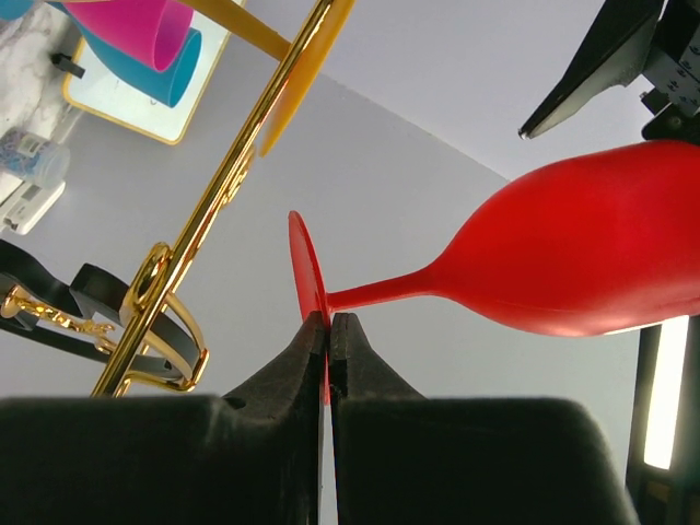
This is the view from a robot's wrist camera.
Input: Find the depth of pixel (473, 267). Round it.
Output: The camera sees pixel (473, 267) at a depth of 17 cm.
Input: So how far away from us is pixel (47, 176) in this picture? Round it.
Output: From where the picture was taken, pixel (47, 176) is about 52 cm away.
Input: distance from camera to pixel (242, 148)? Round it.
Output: Along the camera's viewing axis, pixel (242, 148) is 12 cm out.
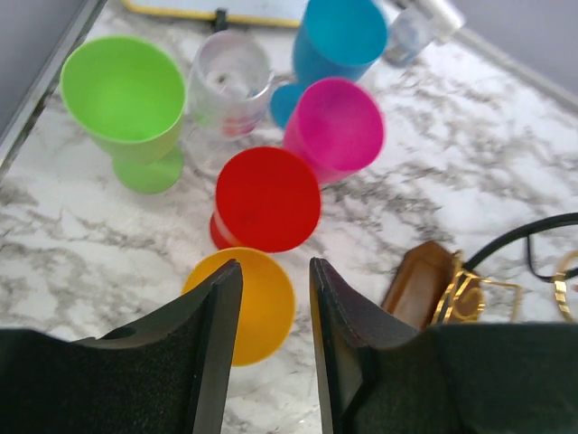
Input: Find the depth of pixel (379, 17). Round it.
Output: The camera sees pixel (379, 17) at a depth of 33 cm.
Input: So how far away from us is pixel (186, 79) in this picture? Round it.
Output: From where the picture was taken, pixel (186, 79) is about 44 cm away.
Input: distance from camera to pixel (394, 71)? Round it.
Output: Along the camera's viewing axis, pixel (394, 71) is 53 cm out.
